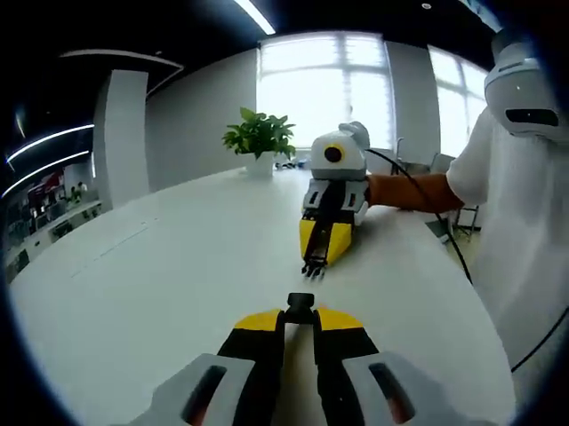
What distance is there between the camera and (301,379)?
0.266 feet

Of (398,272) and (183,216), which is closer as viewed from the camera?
(398,272)

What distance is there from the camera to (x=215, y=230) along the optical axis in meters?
0.291

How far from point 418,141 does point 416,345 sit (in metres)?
2.455

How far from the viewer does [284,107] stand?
6.939 ft

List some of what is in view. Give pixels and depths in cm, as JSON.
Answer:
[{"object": "potted green plant", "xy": [260, 142], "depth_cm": 81.8}, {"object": "broad white tabletop", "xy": [160, 266], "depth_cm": 18.7}]

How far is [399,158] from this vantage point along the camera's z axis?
1.868 meters

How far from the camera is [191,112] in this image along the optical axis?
2.327m

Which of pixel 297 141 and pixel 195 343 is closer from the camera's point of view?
pixel 195 343

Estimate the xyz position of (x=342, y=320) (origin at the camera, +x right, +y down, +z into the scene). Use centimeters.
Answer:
(2.6, 5.1, 8.5)

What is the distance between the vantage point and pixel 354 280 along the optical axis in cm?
16.9

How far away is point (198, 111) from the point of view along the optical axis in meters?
2.300

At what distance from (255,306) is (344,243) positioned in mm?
115

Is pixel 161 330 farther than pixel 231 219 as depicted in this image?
No

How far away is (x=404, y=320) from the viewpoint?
0.112 meters

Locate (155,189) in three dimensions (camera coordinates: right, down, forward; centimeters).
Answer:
(-274.4, -64.6, 299.7)

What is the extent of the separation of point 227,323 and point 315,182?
22.0 cm

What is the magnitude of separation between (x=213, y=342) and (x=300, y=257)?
134 mm
